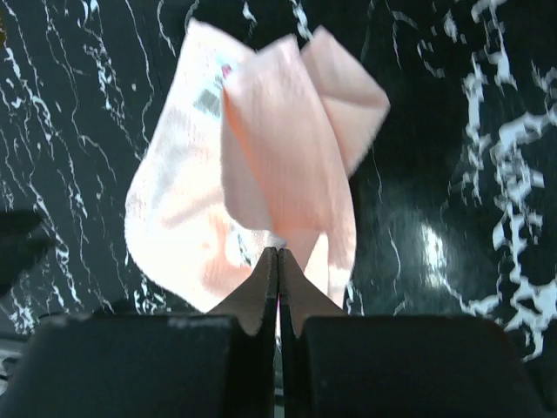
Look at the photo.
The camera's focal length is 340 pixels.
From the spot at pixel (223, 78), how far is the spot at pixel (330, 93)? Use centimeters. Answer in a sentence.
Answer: Measured point to point, the spot at pixel (223, 78) and the spot at pixel (330, 93) are 8.5 cm apart.
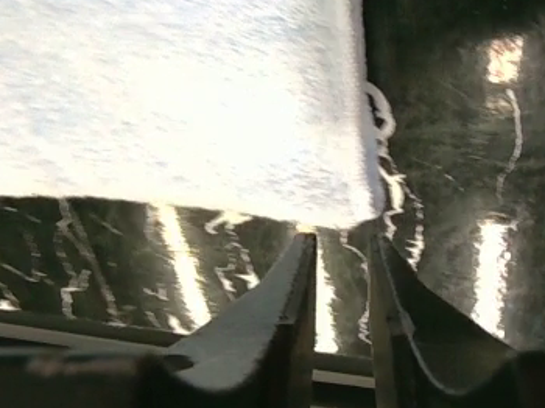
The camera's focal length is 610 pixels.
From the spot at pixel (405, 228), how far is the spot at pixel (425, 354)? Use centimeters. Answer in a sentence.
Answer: Measured point to point, the spot at pixel (405, 228) and the spot at pixel (425, 354) are 14.6 cm apart.
